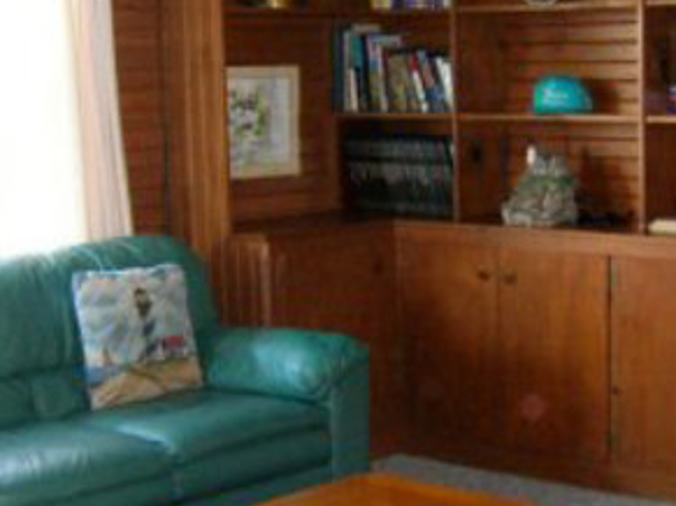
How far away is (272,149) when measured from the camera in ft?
20.5

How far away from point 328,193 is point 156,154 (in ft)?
2.47

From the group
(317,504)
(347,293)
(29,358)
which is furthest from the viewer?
(347,293)

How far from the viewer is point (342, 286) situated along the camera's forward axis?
5.99 meters

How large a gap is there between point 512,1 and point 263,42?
0.90 m

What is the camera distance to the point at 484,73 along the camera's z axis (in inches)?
246

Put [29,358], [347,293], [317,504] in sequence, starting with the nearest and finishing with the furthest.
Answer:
[317,504], [29,358], [347,293]

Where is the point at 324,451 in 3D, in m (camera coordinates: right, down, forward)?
(-0.04, 0.58, 5.09)

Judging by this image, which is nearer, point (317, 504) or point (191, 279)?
point (317, 504)

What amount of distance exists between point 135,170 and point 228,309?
583 mm

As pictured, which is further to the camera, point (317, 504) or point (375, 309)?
point (375, 309)

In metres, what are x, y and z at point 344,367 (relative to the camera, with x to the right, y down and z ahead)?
(0.02, 0.34, 5.10)

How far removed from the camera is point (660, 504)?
5557 millimetres

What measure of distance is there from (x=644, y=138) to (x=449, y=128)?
927 mm

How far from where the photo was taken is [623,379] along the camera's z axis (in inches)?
223

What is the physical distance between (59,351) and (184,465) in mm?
680

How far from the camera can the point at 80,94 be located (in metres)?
5.62

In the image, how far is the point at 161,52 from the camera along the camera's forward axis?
6002 millimetres

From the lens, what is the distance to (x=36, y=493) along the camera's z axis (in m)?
4.31

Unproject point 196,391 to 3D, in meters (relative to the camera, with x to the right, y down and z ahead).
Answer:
(-0.43, 0.42, 5.24)

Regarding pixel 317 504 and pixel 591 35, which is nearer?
pixel 317 504

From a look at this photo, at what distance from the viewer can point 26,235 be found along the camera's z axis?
5.56 m

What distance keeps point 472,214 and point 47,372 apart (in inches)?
70.5
